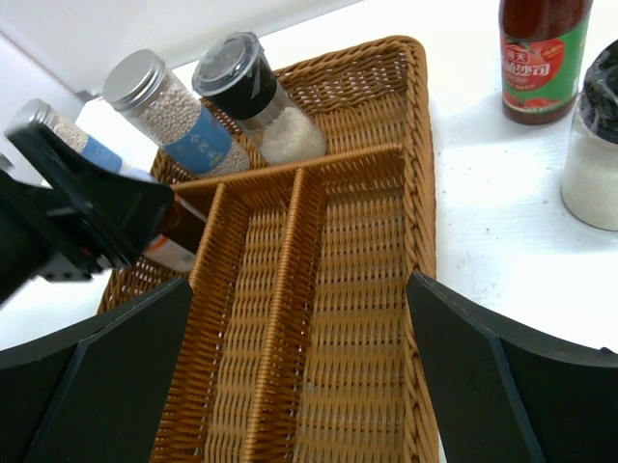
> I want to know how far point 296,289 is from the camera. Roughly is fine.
11in
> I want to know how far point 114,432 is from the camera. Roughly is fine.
4in
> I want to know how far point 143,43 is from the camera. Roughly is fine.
26in
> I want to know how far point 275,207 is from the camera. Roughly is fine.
15in
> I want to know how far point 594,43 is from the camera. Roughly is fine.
12in
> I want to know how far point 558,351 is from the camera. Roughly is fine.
3in
